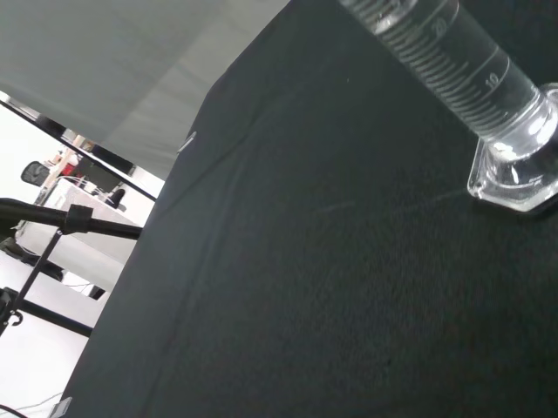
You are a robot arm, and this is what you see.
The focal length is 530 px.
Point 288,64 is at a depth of 0.59 m.
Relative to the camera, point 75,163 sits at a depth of 5.81 m.
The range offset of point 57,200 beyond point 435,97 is 2.22 m.
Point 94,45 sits 1.79 m from the camera.
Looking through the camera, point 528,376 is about 0.16 m away.
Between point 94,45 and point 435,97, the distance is 1.73 m.
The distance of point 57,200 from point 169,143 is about 0.68 m.
